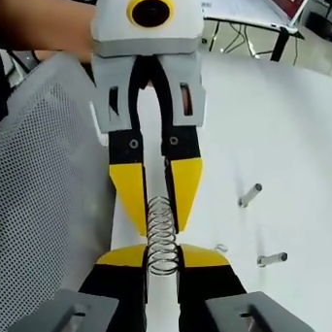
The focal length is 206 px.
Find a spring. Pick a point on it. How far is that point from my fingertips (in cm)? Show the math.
Where the fingertips would meet: pixel (161, 249), depth ~ 12.5 cm
Spring: pixel (163, 234), depth ~ 12.0 cm
Ahead = object depth - fingertip depth = 12.0 - 12.5 = -0.5 cm
Right of the fingertips ~ 0.1 cm
Down from the fingertips ~ -1.3 cm
Straight-line distance = sqrt(ahead**2 + right**2 + down**2) = sqrt((-0.5)**2 + 0.1**2 + (-1.3)**2) = 1.4 cm
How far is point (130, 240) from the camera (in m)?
0.25
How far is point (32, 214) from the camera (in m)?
0.19
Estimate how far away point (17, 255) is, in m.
0.16
